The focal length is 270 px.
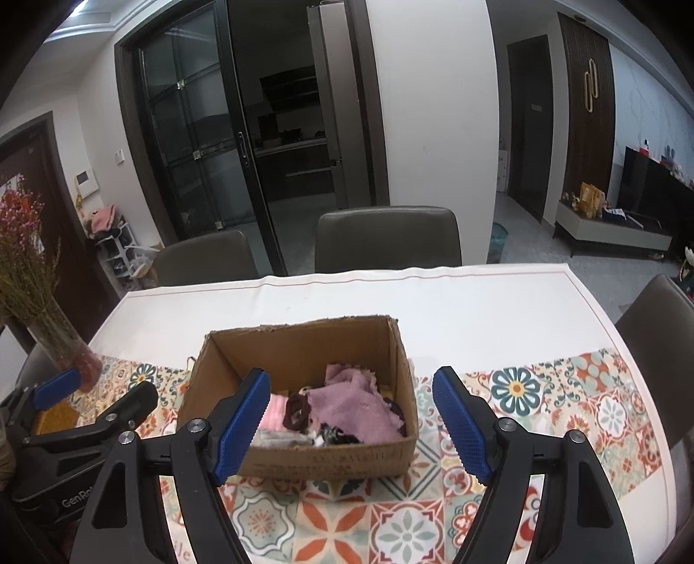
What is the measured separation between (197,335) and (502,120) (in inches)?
154.08

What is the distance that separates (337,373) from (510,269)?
1.675ft

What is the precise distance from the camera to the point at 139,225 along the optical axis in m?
1.461

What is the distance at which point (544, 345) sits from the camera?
1.296ft

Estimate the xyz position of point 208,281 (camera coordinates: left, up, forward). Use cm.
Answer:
(42.4, 5.1, 71.9)

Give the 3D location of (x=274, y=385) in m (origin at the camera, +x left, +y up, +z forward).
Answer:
(0.115, -0.130, 0.376)

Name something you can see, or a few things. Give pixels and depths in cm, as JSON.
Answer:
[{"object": "patterned tablecloth", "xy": [407, 525], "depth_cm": 23.0}, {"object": "purple cloth", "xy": [351, 408], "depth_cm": 27.1}, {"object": "cardboard box", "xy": [329, 460], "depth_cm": 20.9}]

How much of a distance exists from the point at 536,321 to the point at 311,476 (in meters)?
0.483

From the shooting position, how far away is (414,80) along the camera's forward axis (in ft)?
2.967

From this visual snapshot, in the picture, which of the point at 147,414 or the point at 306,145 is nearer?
the point at 147,414

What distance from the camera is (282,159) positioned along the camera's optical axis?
2997mm

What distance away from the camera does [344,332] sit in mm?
312

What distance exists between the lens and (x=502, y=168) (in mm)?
2824

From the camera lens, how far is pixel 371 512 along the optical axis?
9.89 inches

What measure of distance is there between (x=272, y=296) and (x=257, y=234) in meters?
1.229

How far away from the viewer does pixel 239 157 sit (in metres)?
1.272

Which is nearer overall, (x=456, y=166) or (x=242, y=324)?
(x=242, y=324)
